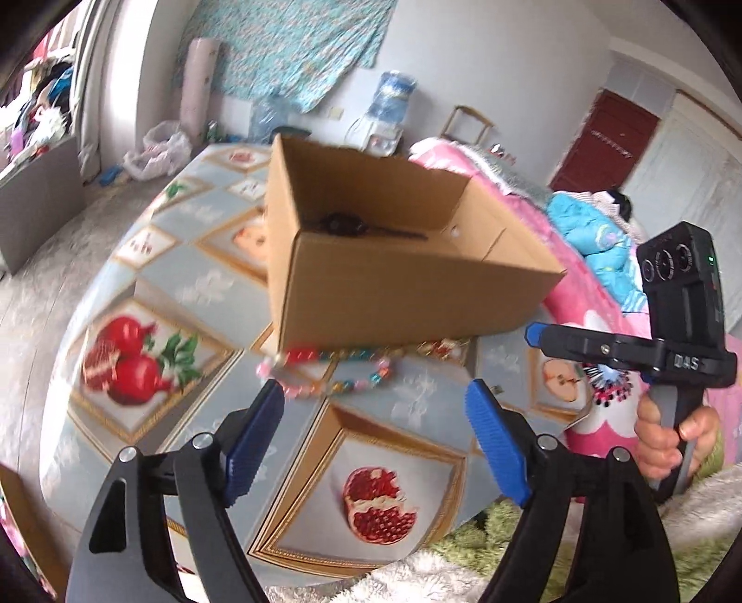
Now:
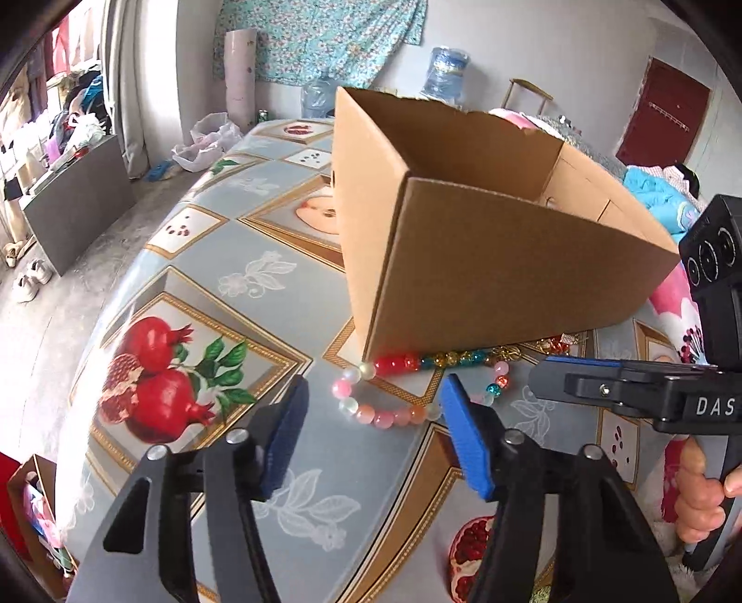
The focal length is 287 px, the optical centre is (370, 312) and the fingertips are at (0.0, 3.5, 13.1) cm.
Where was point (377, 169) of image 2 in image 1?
[285, 220]
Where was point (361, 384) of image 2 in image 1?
[276, 368]
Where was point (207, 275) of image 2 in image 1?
[167, 286]
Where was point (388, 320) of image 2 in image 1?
[293, 327]
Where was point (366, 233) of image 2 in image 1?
[278, 266]
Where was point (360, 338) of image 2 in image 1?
[276, 337]
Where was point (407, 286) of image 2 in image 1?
[305, 307]
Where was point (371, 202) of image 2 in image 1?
[282, 247]
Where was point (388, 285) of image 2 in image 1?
[289, 306]
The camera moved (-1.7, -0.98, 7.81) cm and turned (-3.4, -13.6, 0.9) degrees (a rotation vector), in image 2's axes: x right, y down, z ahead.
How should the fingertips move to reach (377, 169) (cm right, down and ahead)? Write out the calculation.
Same point in image 1: (285, 220)
Lens distortion: too large to triangulate
Estimated depth ≈ 11.1 cm
Right of the camera ≈ 0.3 cm
Down from the camera ≈ -6.1 cm
Offset = (right, down, depth) - fingertips = (0.3, -6.1, 11.1) - (0.0, 3.5, 13.1) = (0.3, -9.6, -2.0) cm
Would closing now pinch that exact spot? no
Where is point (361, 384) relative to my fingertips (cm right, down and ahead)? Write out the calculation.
Same point in image 1: (276, 368)
Lens distortion: small
Without the rotation = (276, 368) rotated by (3.4, 13.6, -0.9) degrees = (348, 349)
Disparity in y = 349 - 384 = -35 px
Pixels from centre = 349 - 312 = 37 px
Depth = (focal length * move down - pixels from centre * move ahead) / disparity = (287 * (-0.98) - 37 * 7.81) / (-35) = (-281.26 - 288.97) / (-35) = -570.23 / (-35) = 16.3 cm
Right of the camera = (x - centre x) * depth / focal length = (361 - 370) * 16.3 / 287 = -0.5 cm
Down from the camera = (y - centre y) * depth / focal length = (384 - 312) * 16.3 / 287 = 4.1 cm
Offset = (right, down, depth) - fingertips = (-0.5, 4.1, 16.3) - (0.0, 3.5, 13.1) = (-0.5, 0.6, 3.2) cm
Would closing now pinch that exact spot? no
